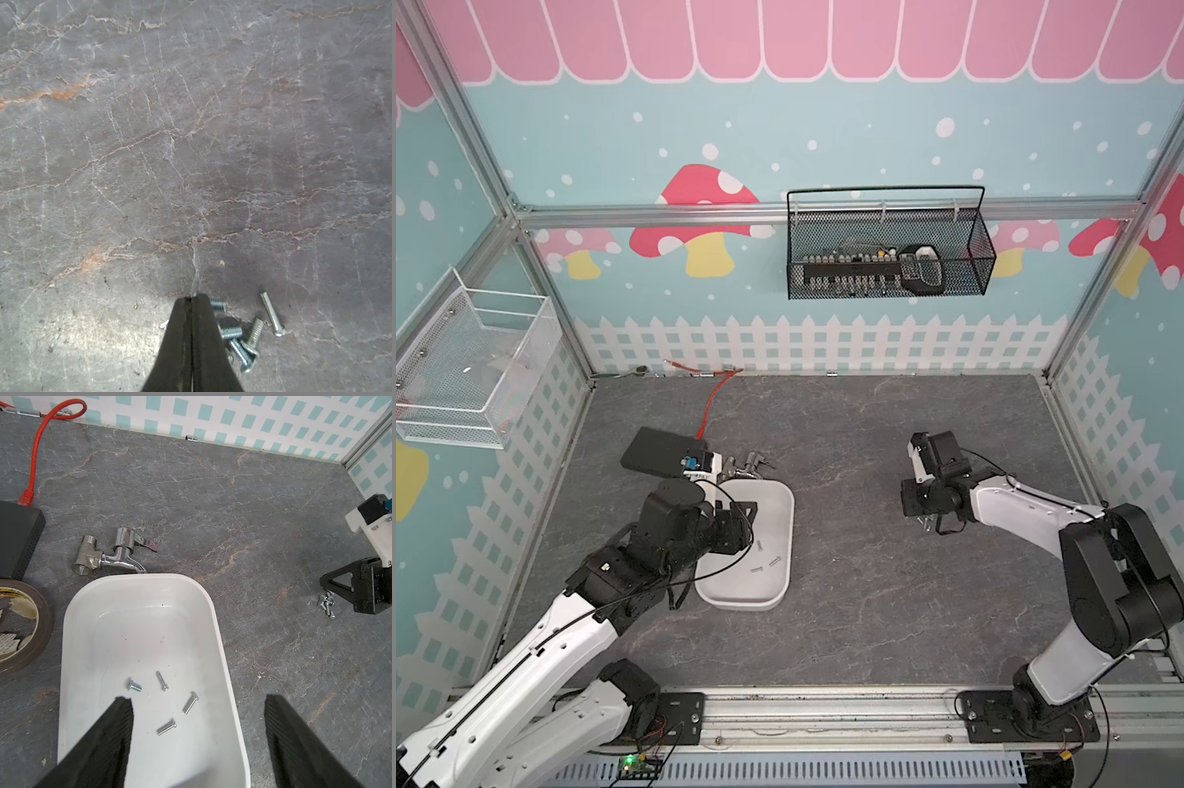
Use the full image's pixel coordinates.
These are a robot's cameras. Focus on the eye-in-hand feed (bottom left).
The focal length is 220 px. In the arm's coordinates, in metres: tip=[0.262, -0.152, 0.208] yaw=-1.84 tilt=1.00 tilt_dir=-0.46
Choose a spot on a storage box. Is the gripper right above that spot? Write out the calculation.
Storage box: pixel (89, 627)
Where the gripper would land: (148, 713)
Gap right in the picture ≈ -0.081 m
Gap up in the picture ≈ 0.088 m
Picture right, in the arm's axes = (cos(yaw), sin(yaw)) = (cos(-1.84), sin(-1.84)) = (-0.266, -0.964)
Picture up, in the arm's axes = (-sin(yaw), cos(yaw)) = (0.964, -0.266)
Move = gap right * picture right + gap up * picture up = -0.081 * (-0.266, -0.964) + 0.088 * (0.964, -0.266) = (0.106, 0.055) m
Target = tip + move = (0.262, -0.152) + (0.106, 0.055) = (0.368, -0.097) m
Length of the move = sqrt(0.106^2 + 0.055^2) = 0.119 m
Lined up (within 0.02 m)? 0.119 >= 0.02, so no
